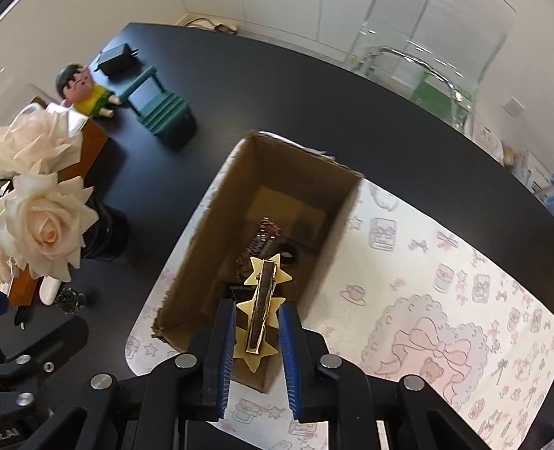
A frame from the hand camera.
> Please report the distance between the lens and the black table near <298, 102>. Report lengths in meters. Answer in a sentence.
The range from the camera to the black table near <298, 102> is 0.387 m.
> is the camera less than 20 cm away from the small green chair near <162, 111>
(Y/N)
N.
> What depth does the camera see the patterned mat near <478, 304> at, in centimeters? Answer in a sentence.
Relative to the camera, the patterned mat near <478, 304> sits at a depth of 31.8 cm.
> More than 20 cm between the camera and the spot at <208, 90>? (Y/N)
Y.
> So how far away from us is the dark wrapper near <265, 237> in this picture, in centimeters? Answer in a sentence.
The dark wrapper near <265, 237> appears at a camera distance of 33.3 cm.
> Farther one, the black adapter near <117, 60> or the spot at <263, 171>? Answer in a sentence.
When the black adapter near <117, 60> and the spot at <263, 171> are compared by camera distance, the farther is the black adapter near <117, 60>.
